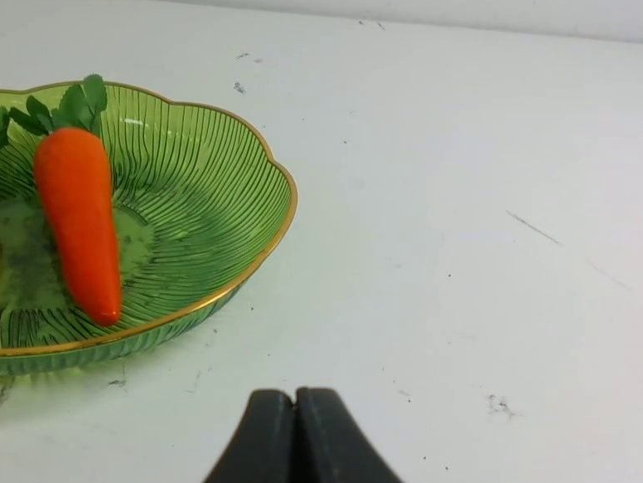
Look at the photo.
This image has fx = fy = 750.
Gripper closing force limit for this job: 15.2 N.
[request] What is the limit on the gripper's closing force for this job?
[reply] The gripper's closing force is limited to 15.2 N.
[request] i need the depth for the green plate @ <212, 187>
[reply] The camera is 0.424 metres from the green plate @ <212, 187>.
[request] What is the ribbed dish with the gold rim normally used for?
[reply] It is normally used for holding or serving food.
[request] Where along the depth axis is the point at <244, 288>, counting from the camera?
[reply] It's 0.375 metres away.
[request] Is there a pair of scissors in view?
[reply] No, there are no scissors in view.
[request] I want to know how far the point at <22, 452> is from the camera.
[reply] It's about 0.280 metres away.
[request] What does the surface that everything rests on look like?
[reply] It is a white surface with some dark scuffs and specks on it.
